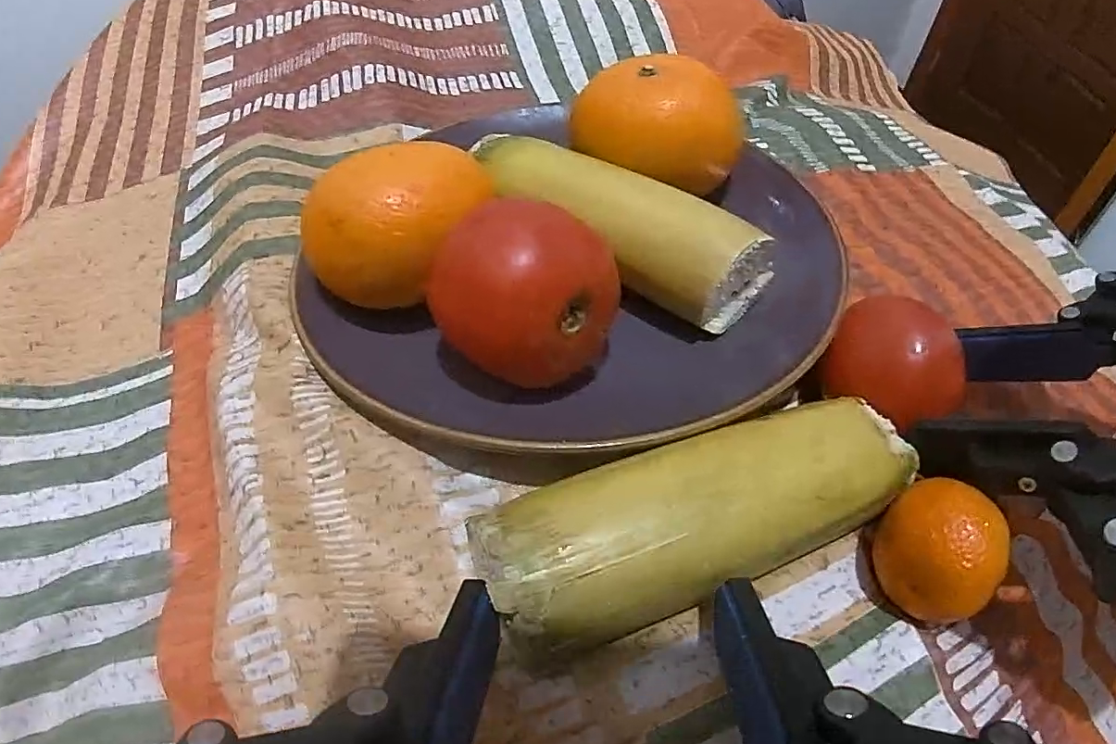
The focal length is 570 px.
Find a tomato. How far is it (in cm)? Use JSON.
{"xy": [523, 283], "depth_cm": 12.6}
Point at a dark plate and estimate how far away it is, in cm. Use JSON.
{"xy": [667, 380], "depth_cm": 16.0}
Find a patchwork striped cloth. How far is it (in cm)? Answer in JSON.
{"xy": [132, 525], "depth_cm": 12.9}
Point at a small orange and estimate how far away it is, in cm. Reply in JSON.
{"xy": [379, 212], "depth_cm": 14.0}
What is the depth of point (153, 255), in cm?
17.9
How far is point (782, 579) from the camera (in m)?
0.14
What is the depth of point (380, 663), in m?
0.12
